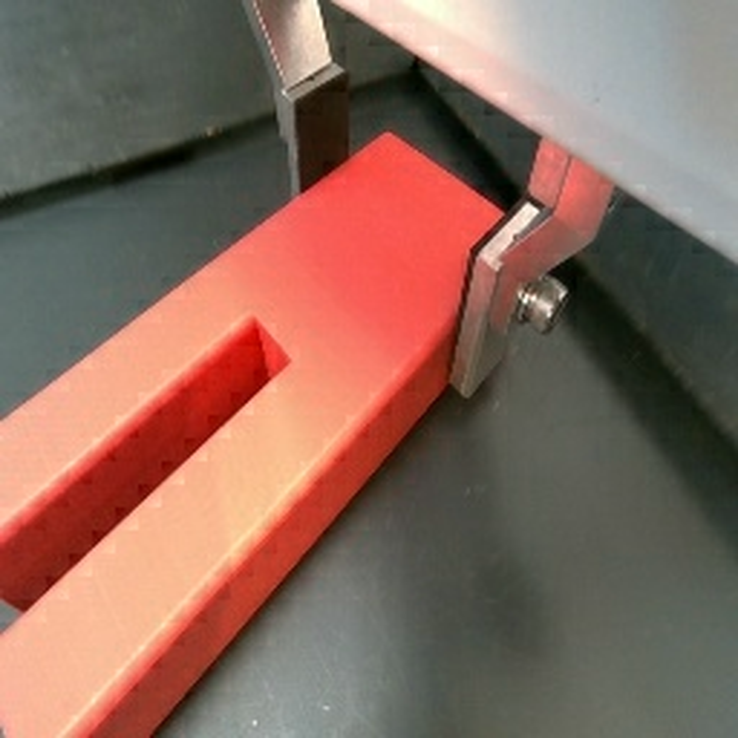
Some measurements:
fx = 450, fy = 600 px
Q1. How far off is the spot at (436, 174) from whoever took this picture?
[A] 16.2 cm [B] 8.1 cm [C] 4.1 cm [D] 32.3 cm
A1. [A]

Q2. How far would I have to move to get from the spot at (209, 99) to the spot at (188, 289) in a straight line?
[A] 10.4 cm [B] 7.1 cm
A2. [A]

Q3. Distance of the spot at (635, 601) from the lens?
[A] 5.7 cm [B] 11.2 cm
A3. [B]

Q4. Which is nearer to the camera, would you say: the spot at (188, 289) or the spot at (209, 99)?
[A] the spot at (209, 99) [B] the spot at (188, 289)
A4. [B]

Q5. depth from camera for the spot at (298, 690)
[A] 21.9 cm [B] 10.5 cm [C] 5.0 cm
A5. [B]

